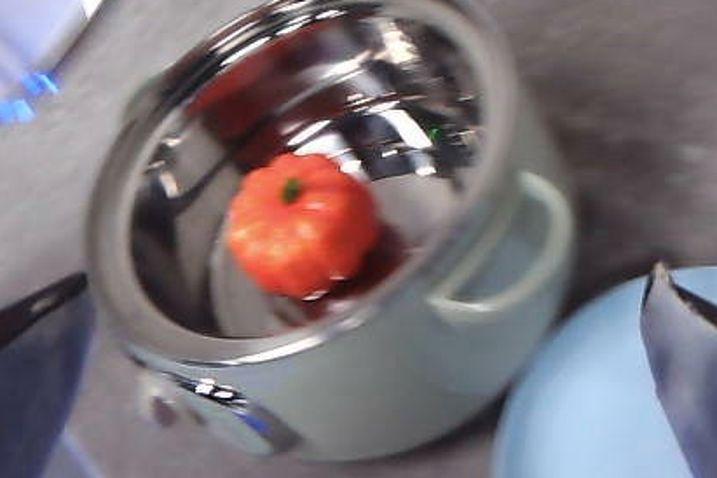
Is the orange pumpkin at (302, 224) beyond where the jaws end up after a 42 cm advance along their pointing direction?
No
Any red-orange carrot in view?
No
